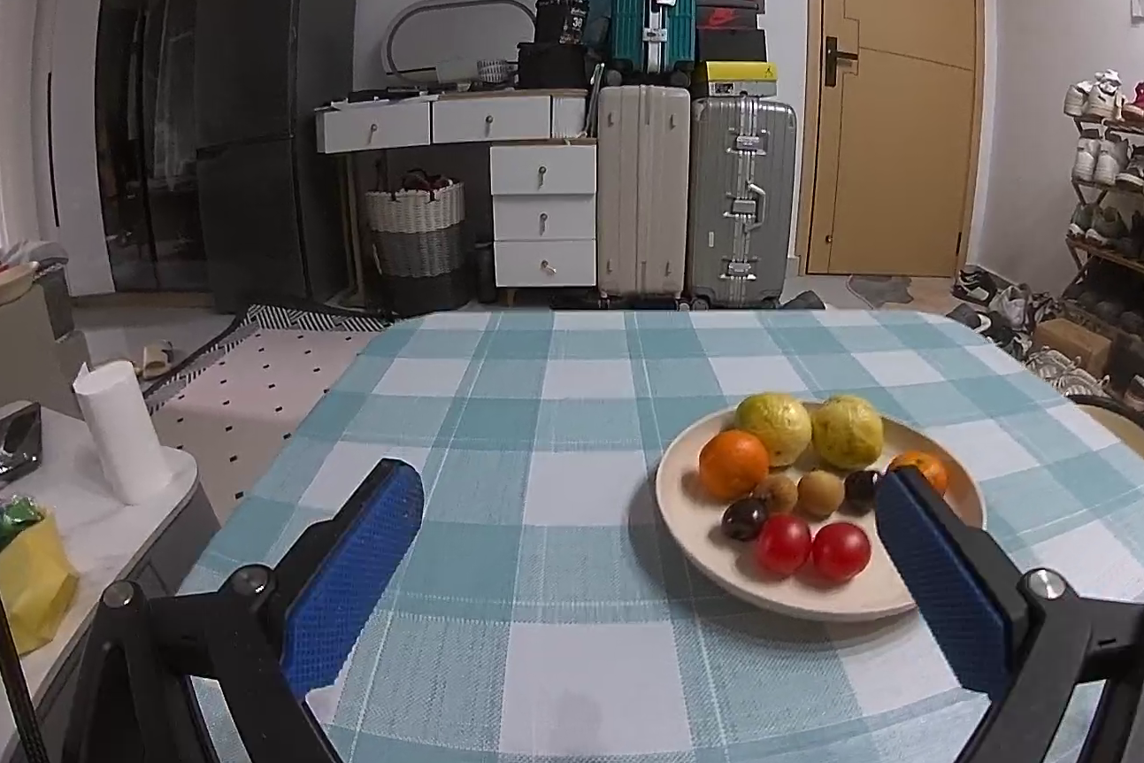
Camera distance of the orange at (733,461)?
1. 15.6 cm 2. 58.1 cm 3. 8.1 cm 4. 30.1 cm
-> 4. 30.1 cm
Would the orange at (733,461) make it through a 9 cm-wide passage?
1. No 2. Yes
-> 2. Yes
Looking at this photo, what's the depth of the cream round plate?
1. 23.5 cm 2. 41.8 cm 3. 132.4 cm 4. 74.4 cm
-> 1. 23.5 cm
